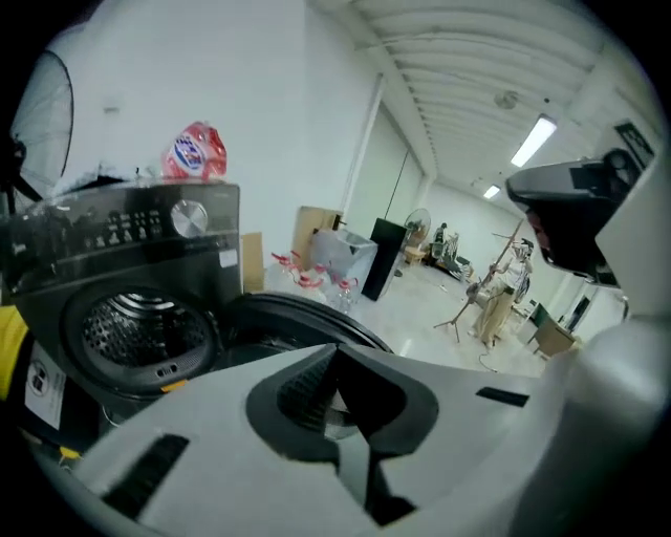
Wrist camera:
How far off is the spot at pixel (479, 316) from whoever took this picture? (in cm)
roughly 188.7 cm

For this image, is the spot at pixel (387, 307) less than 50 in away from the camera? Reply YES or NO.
NO

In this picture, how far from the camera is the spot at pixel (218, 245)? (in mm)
roughly 292 mm

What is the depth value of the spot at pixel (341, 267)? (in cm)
roughly 140.9 cm

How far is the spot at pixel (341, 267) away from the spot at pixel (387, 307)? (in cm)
roughly 109.1 cm

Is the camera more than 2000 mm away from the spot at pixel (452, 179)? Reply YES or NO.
YES

